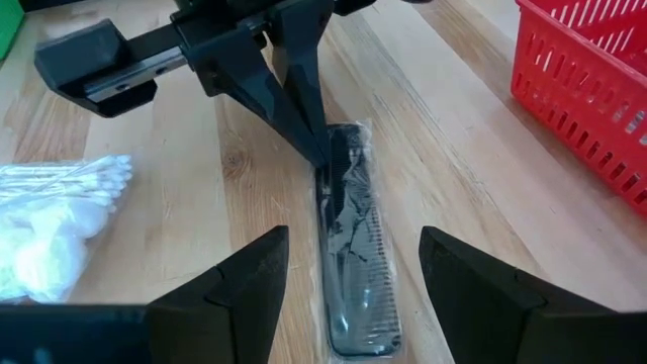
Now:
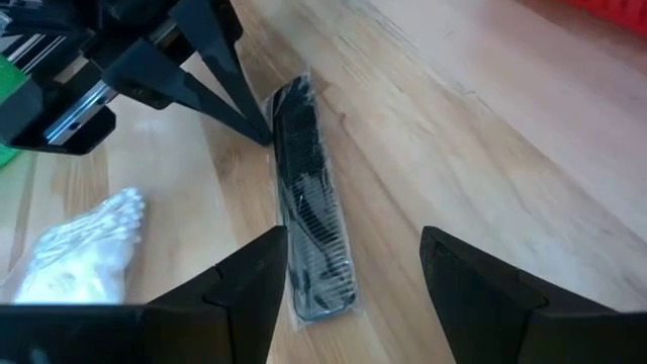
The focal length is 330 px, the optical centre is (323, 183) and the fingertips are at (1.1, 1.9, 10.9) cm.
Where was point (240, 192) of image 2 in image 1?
[245, 197]
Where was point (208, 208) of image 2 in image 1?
[206, 202]
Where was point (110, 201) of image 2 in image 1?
[96, 160]
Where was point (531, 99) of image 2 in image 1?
[526, 205]
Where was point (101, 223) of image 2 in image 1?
[78, 180]
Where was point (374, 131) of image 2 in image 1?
[392, 187]
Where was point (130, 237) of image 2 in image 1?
[109, 204]
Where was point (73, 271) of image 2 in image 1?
[33, 223]
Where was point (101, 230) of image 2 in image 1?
[80, 187]
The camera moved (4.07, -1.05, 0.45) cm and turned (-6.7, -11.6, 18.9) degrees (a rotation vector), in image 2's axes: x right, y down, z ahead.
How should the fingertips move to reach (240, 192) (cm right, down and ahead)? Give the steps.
In image 1: (245, 197)
Lens distortion: small
Corrected for the turn = (245, 197) rotated by (6.7, 11.6, -18.9) degrees = (314, 172)
Shift in x = 314 - 240 = 74 px
Pixels from centre = 314 - 323 = -9 px
Depth = (focal length * move right - pixels from centre * move ahead) / shift = (330 * 4.07 - (-9) * 0.45) / 74 = (1343.1 - (-4.05)) / 74 = 1347.15 / 74 = 18.2 cm
Right of the camera = (x - centre x) * depth / focal length = (240 - 323) * 18.2 / 330 = -4.6 cm
Down from the camera = (y - centre y) * depth / focal length = (192 - 183) * 18.2 / 330 = 0.5 cm
From the fingertips = (right, down, depth) - fingertips = (-4.6, 0.5, 18.2) - (1.1, 1.9, 10.9) = (-5.7, -1.4, 7.3) cm
Is that point where the fingertips would close? no
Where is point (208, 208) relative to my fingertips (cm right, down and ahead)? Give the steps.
In image 1: (206, 202)
Lens distortion: small
Corrected for the turn = (206, 202) rotated by (6.7, 11.6, -18.9) degrees = (282, 188)
Shift in x = 282 - 208 = 74 px
Pixels from centre = 282 - 323 = -41 px
Depth = (focal length * move right - pixels from centre * move ahead) / shift = (330 * 4.07 - (-41) * 0.45) / 74 = (1343.1 - (-18.45)) / 74 = 1361.55 / 74 = 18.4 cm
Right of the camera = (x - centre x) * depth / focal length = (208 - 323) * 18.4 / 330 = -6.4 cm
Down from the camera = (y - centre y) * depth / focal length = (208 - 183) * 18.4 / 330 = 1.4 cm
From the fingertips = (right, down, depth) - fingertips = (-6.4, 1.4, 18.4) - (1.1, 1.9, 10.9) = (-7.5, -0.5, 7.5) cm
Is that point where the fingertips would close? no
